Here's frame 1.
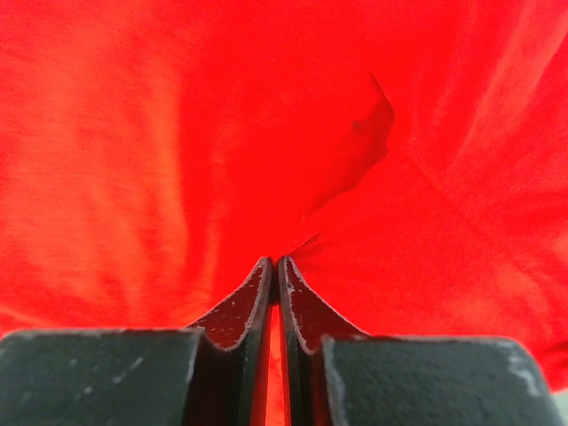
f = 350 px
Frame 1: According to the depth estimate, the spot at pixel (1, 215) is 16.5 cm from the camera.
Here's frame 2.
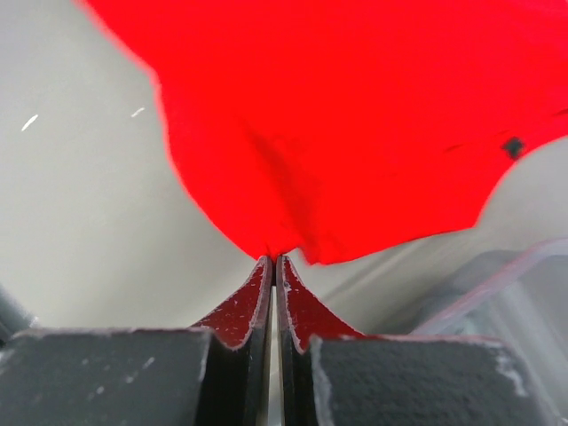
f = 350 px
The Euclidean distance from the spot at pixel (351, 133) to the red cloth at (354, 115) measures 1.5 cm.
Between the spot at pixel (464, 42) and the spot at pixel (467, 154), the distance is 9.5 cm.
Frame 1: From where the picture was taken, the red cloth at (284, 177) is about 17.3 cm away.
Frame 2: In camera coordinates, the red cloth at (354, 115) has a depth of 29.7 cm.
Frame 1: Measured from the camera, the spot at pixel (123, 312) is 18.9 cm away.
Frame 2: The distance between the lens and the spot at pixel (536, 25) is 29.8 cm.
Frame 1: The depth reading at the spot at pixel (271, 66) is 15.3 cm.
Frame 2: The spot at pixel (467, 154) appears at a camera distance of 31.0 cm.
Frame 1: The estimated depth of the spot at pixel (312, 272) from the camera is 19.2 cm.
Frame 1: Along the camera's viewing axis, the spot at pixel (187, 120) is 15.8 cm out.
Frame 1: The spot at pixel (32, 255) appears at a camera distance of 17.3 cm.
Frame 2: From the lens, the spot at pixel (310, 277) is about 31.7 cm away.
